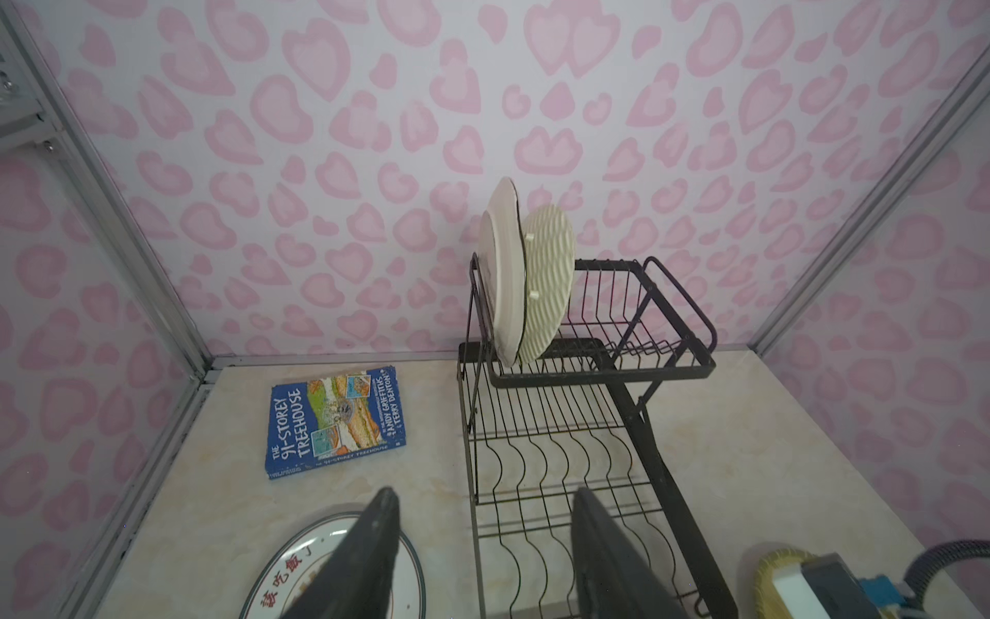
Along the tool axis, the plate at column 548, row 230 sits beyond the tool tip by 27.7 centimeters.
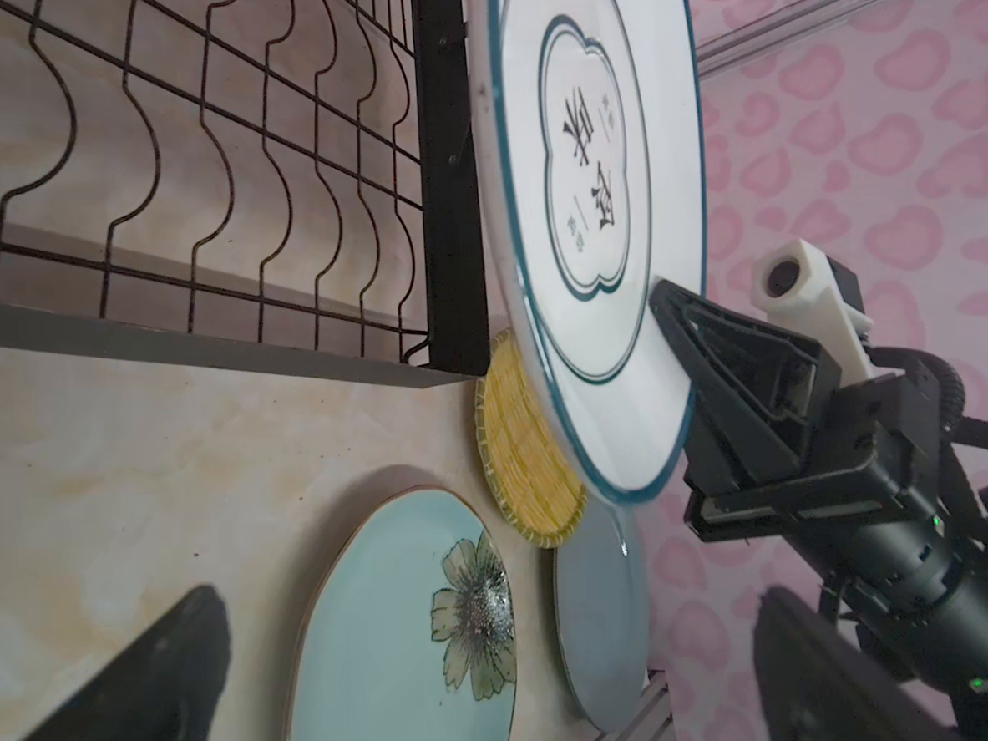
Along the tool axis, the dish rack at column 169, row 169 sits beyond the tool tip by 21.8 centimeters.
